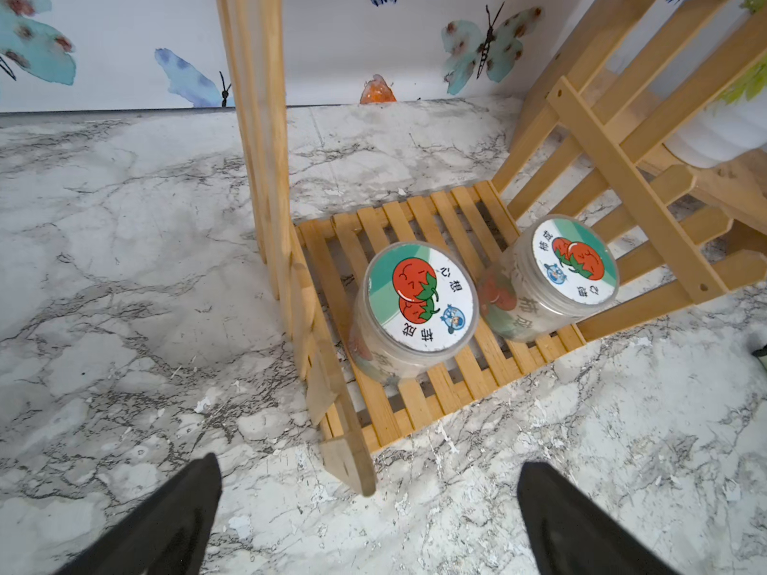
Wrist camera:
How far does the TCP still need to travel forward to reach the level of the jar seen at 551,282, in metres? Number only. 0.160
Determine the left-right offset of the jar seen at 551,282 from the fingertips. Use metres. right 0.139
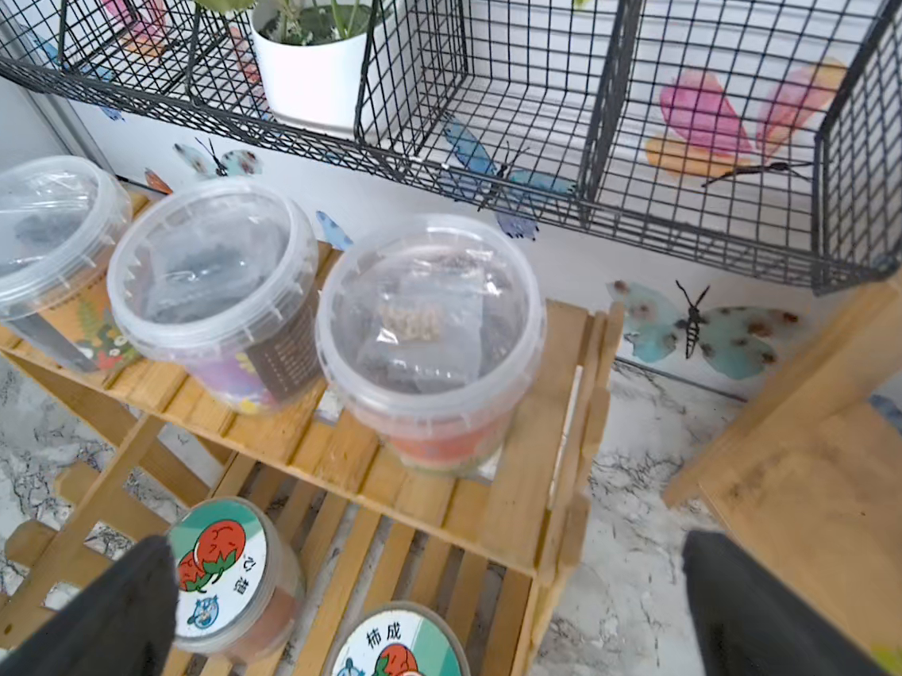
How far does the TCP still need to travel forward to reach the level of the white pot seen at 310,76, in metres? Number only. 0.232
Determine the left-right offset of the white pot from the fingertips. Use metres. left 0.059
